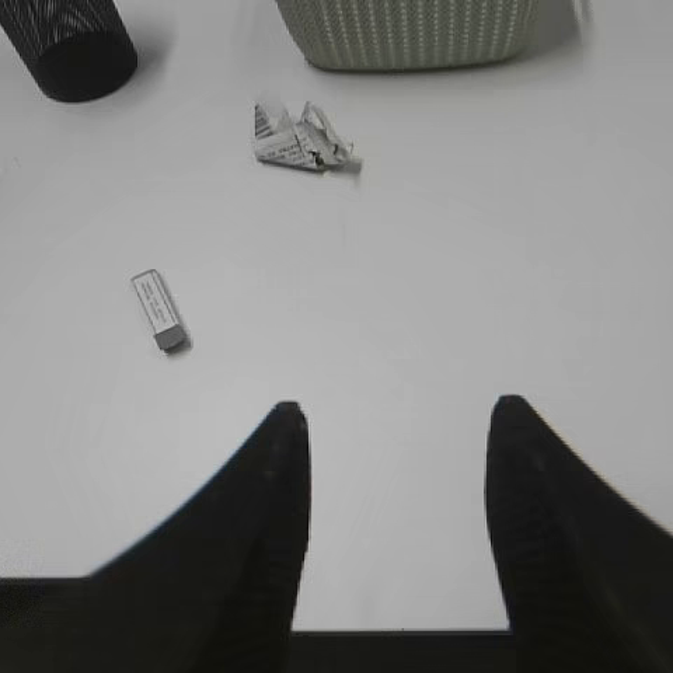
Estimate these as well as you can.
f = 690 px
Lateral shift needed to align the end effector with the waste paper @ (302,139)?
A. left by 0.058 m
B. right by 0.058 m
A
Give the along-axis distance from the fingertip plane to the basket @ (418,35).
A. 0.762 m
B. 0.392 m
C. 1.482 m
B
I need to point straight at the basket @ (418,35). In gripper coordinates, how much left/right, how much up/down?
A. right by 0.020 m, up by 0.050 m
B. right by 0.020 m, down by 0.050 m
A
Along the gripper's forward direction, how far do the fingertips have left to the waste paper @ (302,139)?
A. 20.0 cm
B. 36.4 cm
B
